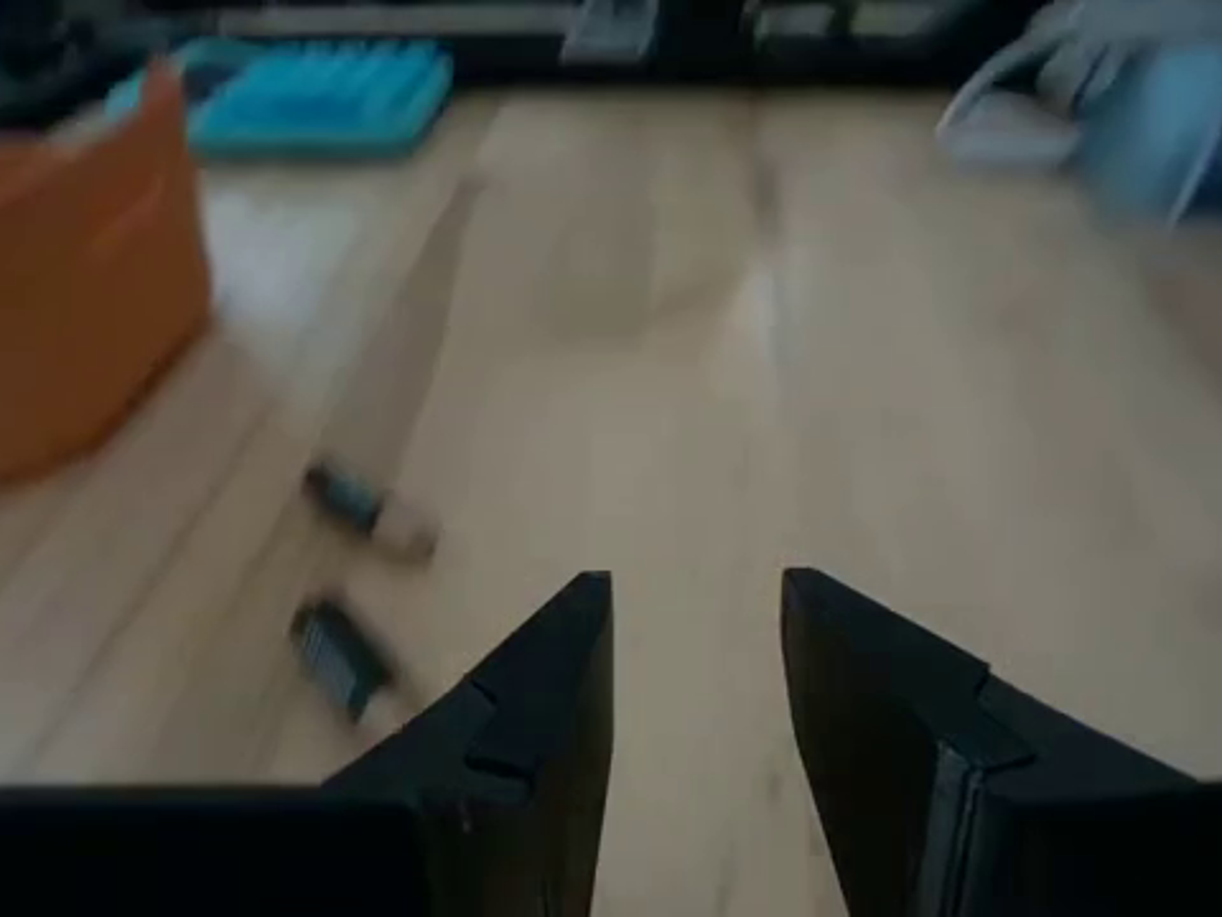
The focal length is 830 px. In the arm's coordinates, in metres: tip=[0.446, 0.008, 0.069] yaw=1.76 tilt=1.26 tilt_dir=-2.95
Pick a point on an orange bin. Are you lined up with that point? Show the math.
Orange bin: at (3, 271)
Where the gripper would land if it went straight down: (667, 861)
Error right in the image ≈ -0.158 m
Error up in the image ≈ 0.108 m
Image right, in the arm's axes = (cos(yaw), sin(yaw)) = (cos(1.76), sin(1.76)) = (-0.188, 0.982)
Image up, in the arm's axes = (-sin(yaw), cos(yaw)) = (-0.982, -0.188)
Move = error right × image right + error up × image up = -0.158 × (-0.188, 0.982) + 0.108 × (-0.982, -0.188) = (-0.076, -0.175) m
Target = tip + move = (0.446, 0.008) + (-0.076, -0.175) = (0.370, -0.167) m
Length of the move = √((-0.076)² + (-0.175)²) = 0.191 m
Lined up (within 0.02 m)? 0.191 ≥ 0.02, so no
